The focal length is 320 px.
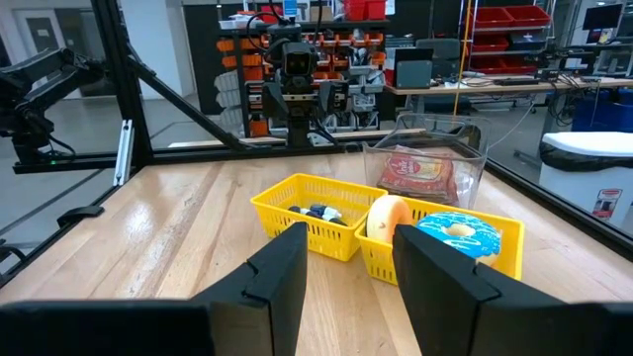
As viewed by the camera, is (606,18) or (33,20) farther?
(33,20)

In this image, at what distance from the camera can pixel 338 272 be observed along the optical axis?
36.9 centimetres

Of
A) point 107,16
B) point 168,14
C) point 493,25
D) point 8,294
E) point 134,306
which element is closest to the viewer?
point 134,306

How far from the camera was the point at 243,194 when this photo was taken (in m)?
0.557

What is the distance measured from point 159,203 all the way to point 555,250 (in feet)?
1.907

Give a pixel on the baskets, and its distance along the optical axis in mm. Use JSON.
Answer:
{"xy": [379, 259], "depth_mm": 341}

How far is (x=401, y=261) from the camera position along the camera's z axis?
0.314ft

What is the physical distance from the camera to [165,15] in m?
3.778

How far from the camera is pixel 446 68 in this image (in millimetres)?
2315

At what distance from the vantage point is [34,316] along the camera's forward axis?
0.035 m

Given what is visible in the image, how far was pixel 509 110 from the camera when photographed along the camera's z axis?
10.635 ft

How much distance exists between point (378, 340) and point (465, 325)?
0.254 meters

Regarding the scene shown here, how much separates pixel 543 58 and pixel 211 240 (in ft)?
10.605

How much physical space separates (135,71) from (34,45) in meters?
4.194

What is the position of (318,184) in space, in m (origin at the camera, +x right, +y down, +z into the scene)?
(0.002, 0.007, 0.480)

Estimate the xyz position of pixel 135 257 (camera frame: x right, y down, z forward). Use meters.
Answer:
(-0.232, 0.099, 0.406)

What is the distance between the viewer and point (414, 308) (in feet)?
0.285

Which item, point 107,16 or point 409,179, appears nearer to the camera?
point 409,179
